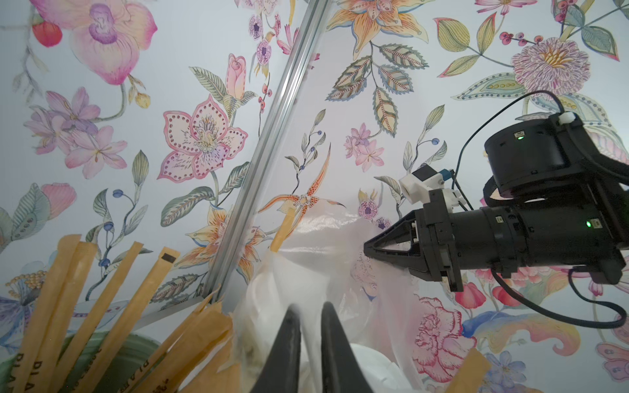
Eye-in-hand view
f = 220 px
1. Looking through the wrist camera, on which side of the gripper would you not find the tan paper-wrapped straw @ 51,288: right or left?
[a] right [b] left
[a] right
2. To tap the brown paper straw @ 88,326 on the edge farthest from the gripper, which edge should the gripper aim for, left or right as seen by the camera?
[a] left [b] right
[a] left
